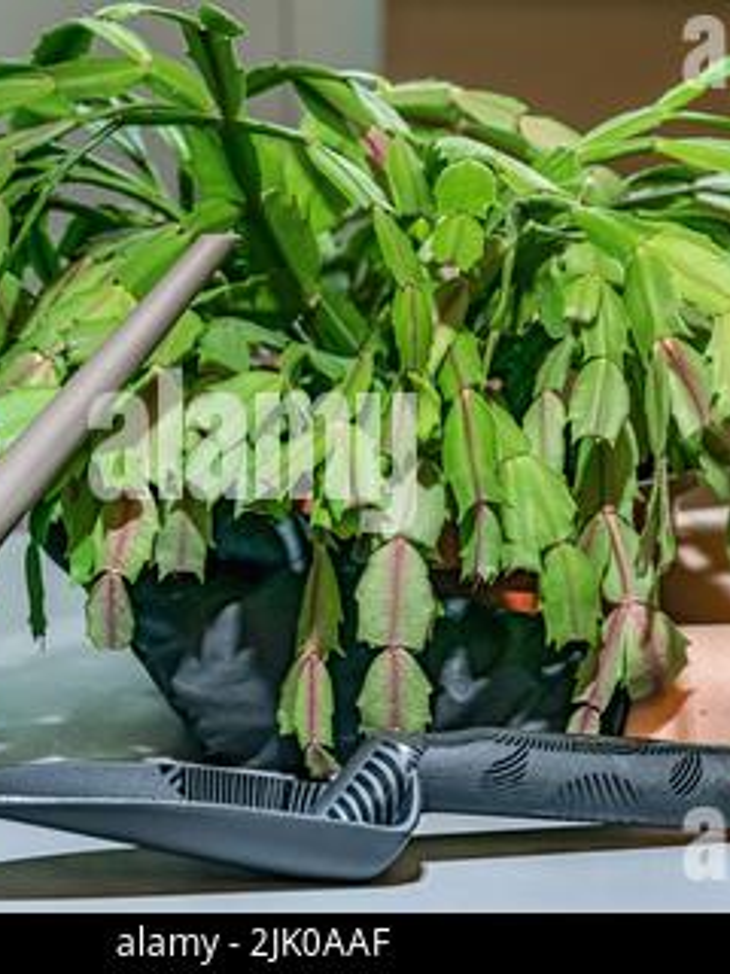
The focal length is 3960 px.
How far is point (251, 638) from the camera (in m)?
1.40
